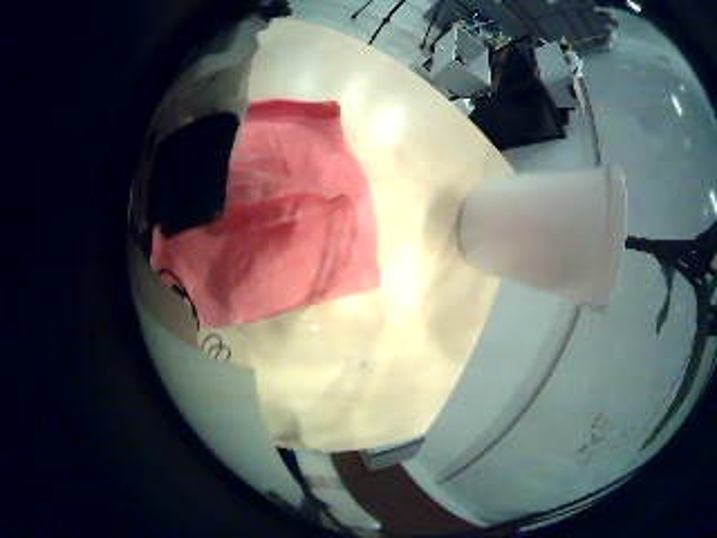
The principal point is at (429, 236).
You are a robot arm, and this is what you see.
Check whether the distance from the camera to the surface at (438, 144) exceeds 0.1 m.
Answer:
yes
